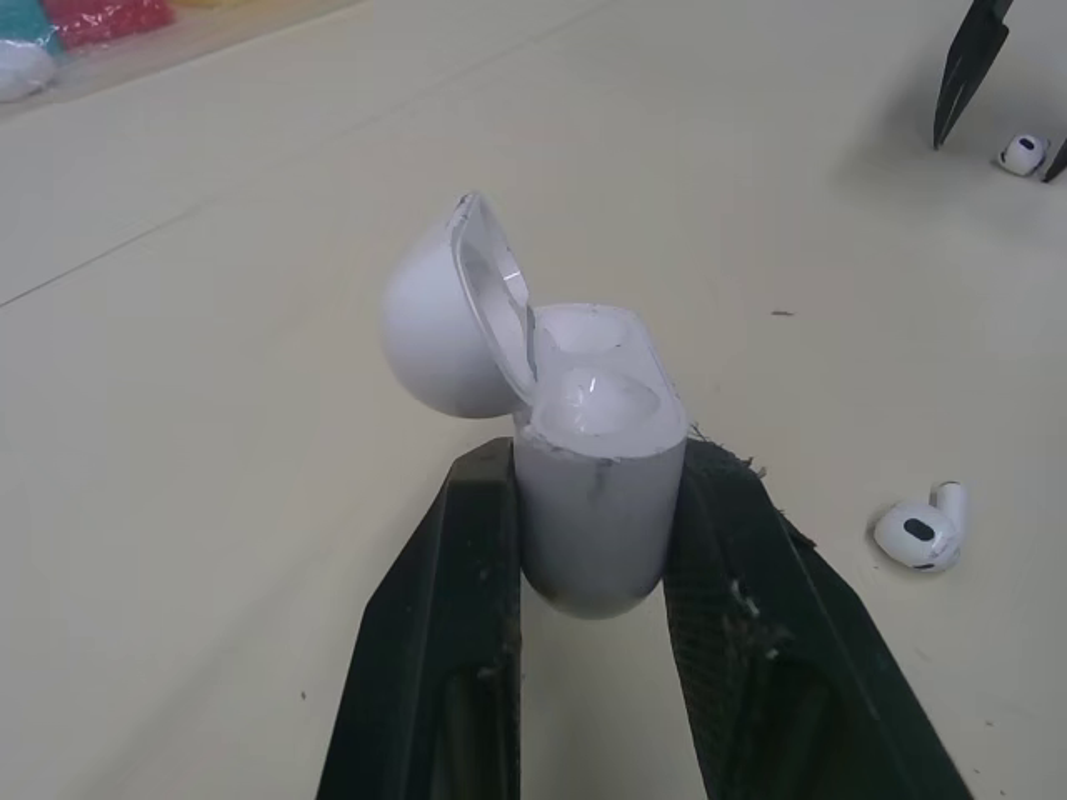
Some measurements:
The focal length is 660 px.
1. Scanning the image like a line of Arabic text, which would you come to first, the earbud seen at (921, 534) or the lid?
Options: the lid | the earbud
the earbud
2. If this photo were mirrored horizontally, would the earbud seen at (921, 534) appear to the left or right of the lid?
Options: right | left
left
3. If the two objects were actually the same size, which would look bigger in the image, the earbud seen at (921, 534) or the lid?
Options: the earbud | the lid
the lid
